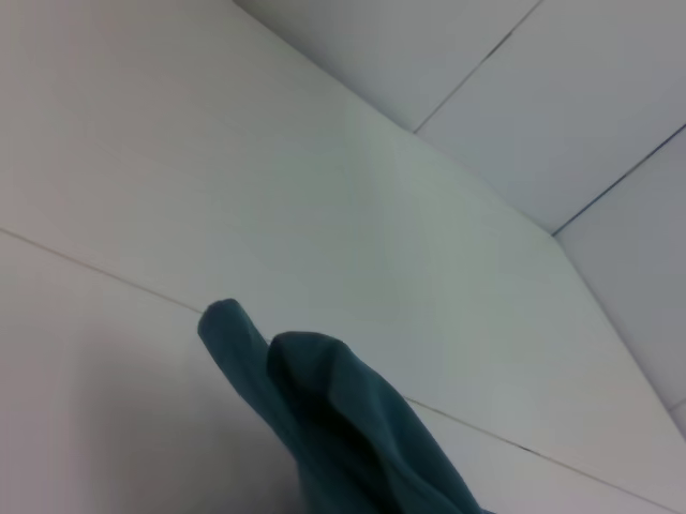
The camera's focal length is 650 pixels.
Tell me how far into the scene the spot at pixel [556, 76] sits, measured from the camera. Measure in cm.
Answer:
About 99.8 cm.
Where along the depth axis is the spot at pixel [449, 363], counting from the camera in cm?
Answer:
The camera is 56.9 cm from the spot at pixel [449, 363].
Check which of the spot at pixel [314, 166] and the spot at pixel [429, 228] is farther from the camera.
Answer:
The spot at pixel [429, 228] is the more distant one.
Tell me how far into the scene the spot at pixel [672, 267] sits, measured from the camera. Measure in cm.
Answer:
Maybe 103.8 cm.
